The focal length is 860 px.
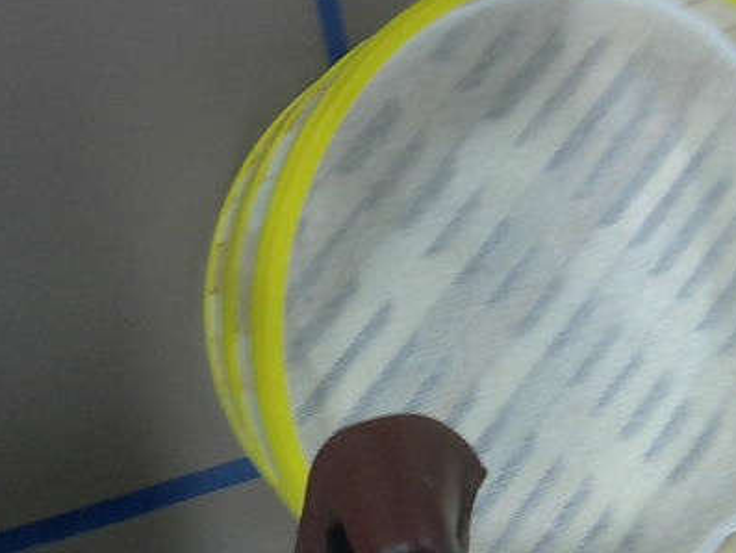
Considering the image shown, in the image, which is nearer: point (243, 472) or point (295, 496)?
point (295, 496)

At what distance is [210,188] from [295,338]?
10.5cm

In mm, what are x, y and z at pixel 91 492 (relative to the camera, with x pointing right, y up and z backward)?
(-110, -86, -339)

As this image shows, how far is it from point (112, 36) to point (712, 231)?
0.788 ft

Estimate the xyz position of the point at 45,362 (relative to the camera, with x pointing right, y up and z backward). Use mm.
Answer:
(-127, -34, -332)

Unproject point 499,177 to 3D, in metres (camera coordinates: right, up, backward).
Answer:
(0.044, 0.034, -0.293)

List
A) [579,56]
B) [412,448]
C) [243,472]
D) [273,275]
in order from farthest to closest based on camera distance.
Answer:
[243,472] → [579,56] → [273,275] → [412,448]

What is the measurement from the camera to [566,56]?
296 millimetres

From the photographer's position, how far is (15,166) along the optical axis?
0.326 meters

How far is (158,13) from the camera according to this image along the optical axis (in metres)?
0.340

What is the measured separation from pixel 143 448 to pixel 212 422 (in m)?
0.029

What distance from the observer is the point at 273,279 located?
0.765 ft

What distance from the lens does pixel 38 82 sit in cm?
32.7

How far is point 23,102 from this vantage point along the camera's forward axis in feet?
1.070

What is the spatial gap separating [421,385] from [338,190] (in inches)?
2.77

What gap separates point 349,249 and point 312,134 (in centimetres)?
5.3

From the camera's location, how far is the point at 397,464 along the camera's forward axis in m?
0.143

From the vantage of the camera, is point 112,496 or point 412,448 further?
point 112,496

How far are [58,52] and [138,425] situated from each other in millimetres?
151

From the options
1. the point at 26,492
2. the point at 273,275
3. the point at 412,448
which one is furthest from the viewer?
the point at 26,492

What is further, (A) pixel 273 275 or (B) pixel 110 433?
(B) pixel 110 433

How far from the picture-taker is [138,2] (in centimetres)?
33.8

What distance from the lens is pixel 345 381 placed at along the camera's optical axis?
0.277 m
